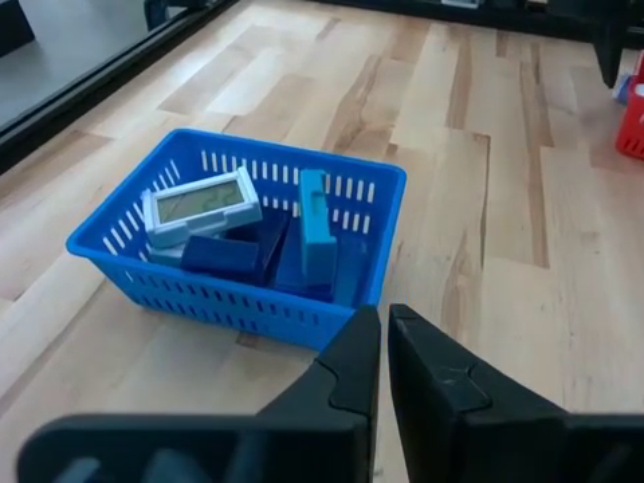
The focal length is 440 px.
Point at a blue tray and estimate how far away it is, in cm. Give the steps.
Pixel: (196, 154)
Opposite edges: (211, 322), (253, 140)
Span in pixels = √((253 − 211)² + (322 − 140)²) = 187 px
Real span ≈ 11.5 cm
Distance from the camera = focal length × real span / span in pixels = 440 × 11.5 / 187 = 27.1 cm
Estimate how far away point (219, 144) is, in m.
0.28
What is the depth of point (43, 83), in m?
2.02
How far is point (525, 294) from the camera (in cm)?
27.5
